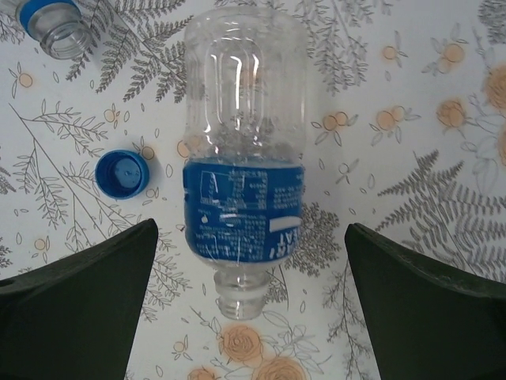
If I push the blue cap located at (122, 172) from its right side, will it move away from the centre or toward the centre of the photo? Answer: away from the centre
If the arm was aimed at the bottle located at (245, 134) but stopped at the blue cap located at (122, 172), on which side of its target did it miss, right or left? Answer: left
